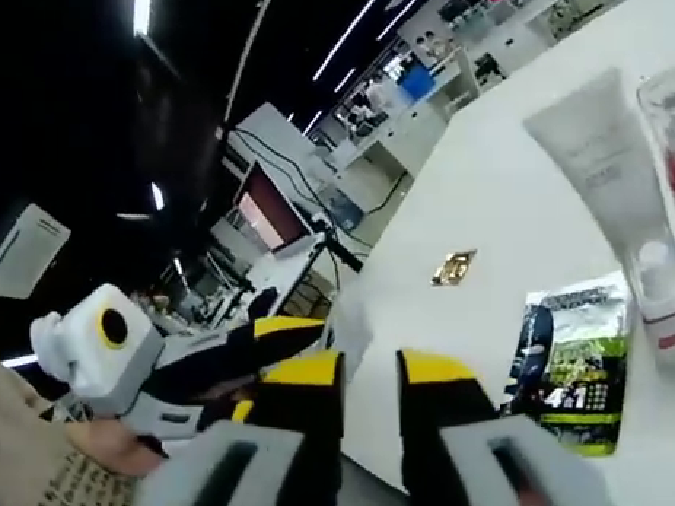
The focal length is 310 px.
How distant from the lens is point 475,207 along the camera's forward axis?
0.495 meters

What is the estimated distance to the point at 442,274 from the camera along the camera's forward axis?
0.453m

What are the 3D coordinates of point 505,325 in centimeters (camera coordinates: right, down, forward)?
(17.2, 8.2, 28.1)

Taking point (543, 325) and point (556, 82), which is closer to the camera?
point (543, 325)

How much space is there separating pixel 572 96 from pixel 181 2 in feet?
9.866

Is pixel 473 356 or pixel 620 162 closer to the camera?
pixel 620 162

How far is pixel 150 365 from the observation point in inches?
6.94

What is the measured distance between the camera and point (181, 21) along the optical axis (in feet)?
6.363

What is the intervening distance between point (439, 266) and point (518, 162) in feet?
0.790

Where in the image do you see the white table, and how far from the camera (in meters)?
[518, 218], 0.374 meters

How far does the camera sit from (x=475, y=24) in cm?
303.0

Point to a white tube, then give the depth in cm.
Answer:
[602, 161], 10.2 cm

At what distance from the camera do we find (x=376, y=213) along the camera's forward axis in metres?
3.911

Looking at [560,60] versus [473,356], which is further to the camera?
[560,60]

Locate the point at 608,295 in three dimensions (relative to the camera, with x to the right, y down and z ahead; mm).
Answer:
(227, 46, 184)

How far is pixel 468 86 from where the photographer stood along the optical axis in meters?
1.841

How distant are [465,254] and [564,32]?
13.996 ft

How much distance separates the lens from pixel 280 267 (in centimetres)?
87.2

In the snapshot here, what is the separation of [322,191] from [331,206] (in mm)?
247
